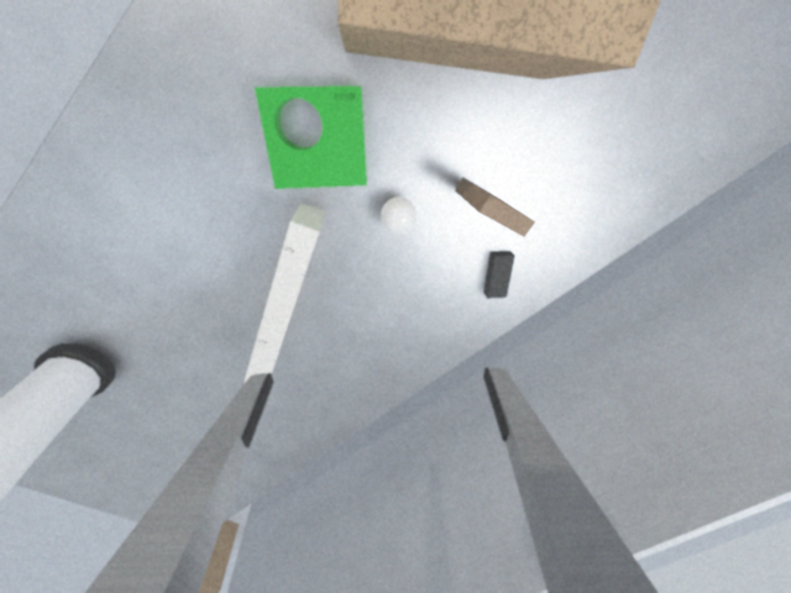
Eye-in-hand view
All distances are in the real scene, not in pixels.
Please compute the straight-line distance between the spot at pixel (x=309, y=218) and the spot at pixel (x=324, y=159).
0.062 metres
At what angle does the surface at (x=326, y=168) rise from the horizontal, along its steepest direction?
0°
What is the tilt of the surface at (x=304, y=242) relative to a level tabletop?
0°
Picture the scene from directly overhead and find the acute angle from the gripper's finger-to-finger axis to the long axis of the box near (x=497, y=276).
89°
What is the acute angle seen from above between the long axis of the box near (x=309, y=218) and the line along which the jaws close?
65°
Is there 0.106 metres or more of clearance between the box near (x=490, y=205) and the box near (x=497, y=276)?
No
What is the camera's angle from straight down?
31°
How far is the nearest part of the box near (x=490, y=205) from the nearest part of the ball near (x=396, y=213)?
0.053 metres
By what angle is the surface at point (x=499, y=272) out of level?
0°
